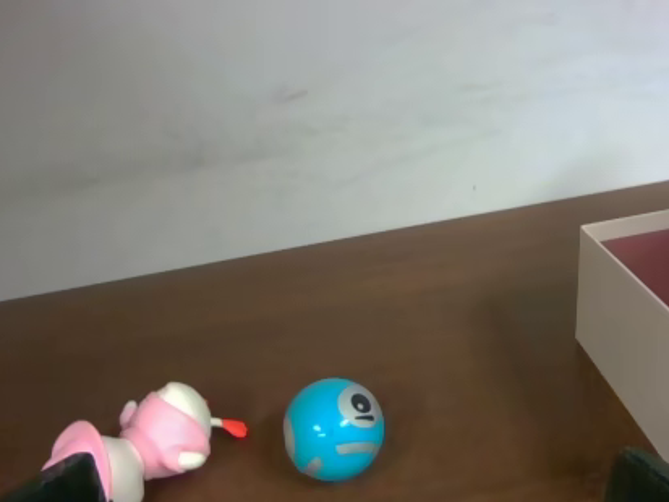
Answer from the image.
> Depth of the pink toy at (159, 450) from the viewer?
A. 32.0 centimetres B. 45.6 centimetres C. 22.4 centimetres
A.
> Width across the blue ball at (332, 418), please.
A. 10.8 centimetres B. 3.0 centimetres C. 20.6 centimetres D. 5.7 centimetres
D.
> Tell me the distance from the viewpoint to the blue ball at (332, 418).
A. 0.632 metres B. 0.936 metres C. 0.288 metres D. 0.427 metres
C.
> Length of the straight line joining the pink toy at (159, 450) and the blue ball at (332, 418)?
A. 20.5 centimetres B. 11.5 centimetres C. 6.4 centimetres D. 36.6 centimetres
B.
